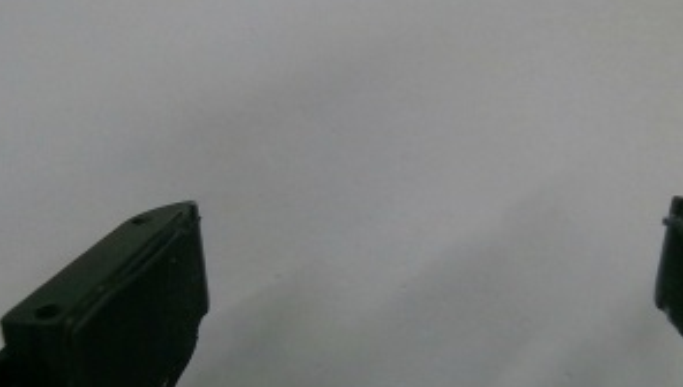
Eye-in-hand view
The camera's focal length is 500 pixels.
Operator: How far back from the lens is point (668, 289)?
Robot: About 8.3 cm.
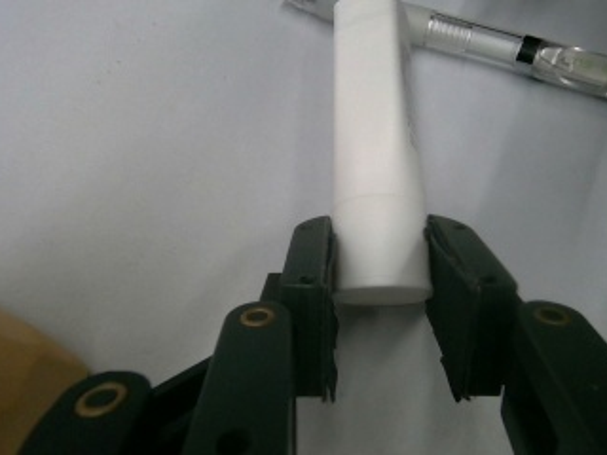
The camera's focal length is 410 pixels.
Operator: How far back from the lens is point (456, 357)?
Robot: About 7.3 cm.
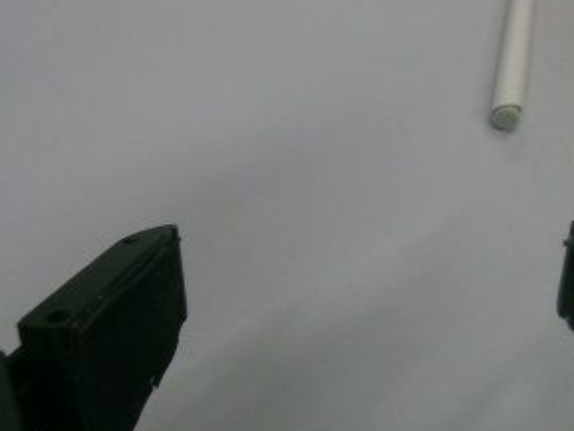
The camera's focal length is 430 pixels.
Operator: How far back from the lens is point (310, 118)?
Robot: About 18.3 cm.
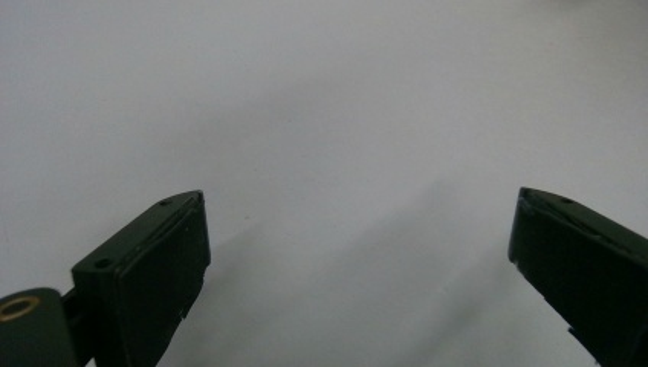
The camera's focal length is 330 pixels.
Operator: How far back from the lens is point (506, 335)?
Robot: About 10.5 cm.
